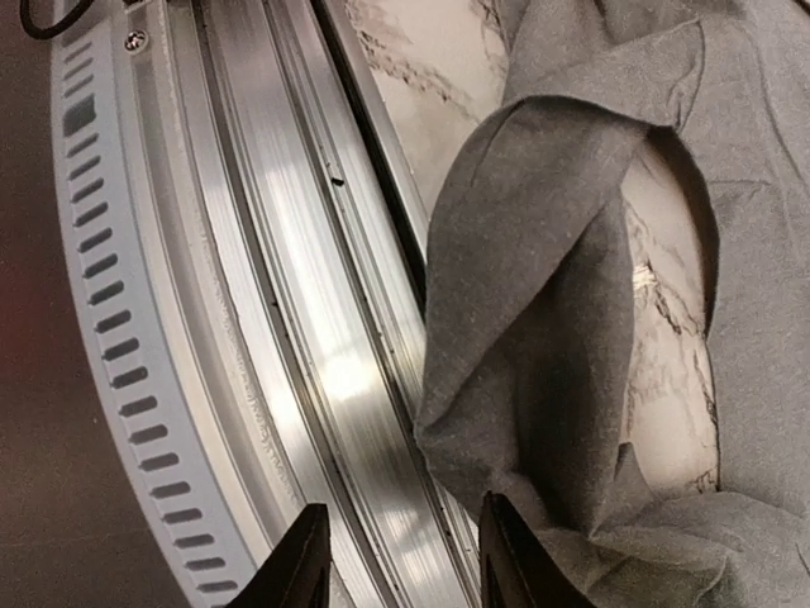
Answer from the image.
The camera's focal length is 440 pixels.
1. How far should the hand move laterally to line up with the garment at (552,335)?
right by 4.4cm
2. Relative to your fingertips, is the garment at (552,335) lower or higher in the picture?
higher
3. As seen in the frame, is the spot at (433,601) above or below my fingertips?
below
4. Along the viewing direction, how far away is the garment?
11.9cm
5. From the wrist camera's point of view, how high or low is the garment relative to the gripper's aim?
up by 2.7cm
